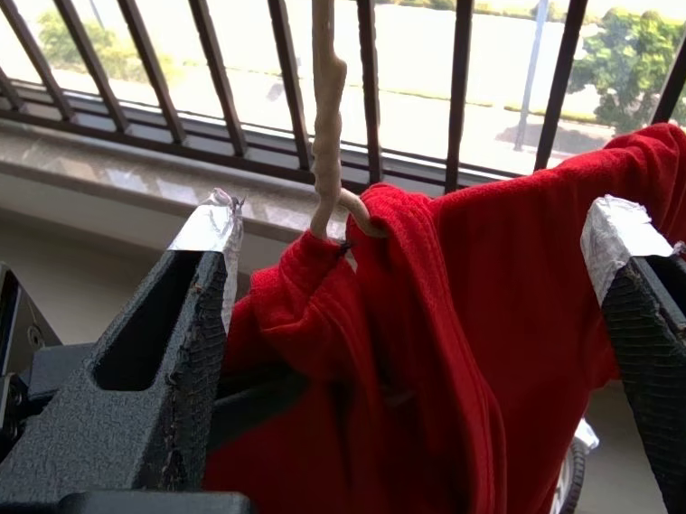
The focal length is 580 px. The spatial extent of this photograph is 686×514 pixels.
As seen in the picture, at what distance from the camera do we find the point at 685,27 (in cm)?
63.7

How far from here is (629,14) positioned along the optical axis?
2.191ft

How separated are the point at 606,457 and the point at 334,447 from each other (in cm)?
98.8

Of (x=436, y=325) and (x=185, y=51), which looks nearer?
(x=436, y=325)

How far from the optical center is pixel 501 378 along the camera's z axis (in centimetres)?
18.9

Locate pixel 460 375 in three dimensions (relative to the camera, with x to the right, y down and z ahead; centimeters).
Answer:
(3.1, 3.0, 15.1)

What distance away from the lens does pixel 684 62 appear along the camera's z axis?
656mm

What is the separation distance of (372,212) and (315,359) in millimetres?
41

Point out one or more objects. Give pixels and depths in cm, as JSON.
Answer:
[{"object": "garment", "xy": [510, 313], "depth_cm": 17.8}]

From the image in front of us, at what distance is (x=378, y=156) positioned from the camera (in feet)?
3.105

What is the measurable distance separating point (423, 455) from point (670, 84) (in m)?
0.695

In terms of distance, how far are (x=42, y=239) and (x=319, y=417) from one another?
4.840 feet

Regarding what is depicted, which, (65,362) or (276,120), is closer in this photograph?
(65,362)

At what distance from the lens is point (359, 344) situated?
0.152 m

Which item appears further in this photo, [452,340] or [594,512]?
[594,512]

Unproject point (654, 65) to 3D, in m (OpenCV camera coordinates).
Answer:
(0.396, -0.243, 0.711)

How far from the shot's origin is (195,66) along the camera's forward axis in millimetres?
1031

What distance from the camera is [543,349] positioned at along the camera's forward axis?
0.606 feet
